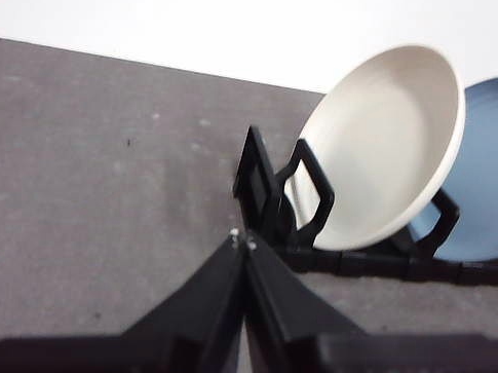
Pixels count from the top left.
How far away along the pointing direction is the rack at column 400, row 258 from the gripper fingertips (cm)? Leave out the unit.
26.2
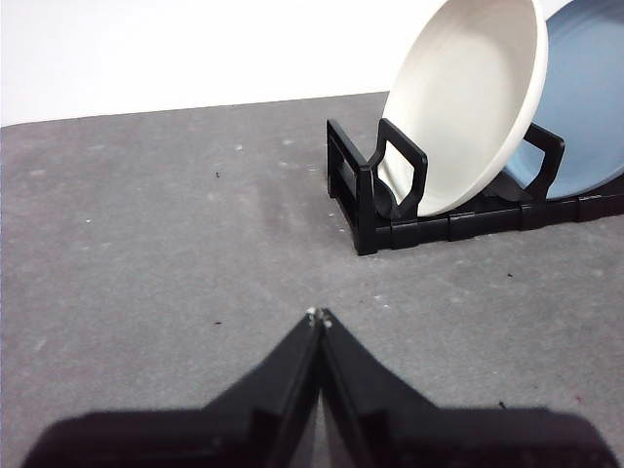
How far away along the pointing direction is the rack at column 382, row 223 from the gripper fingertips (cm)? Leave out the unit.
24.8
